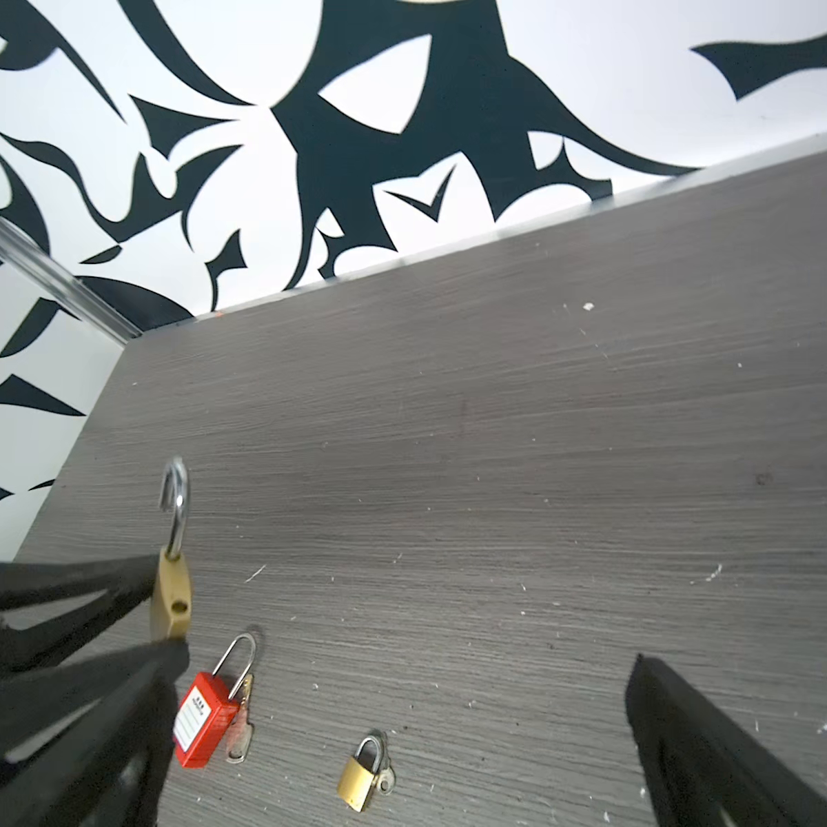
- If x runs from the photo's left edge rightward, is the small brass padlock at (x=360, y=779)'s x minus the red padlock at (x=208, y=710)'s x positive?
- yes
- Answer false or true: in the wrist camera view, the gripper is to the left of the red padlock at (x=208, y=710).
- false
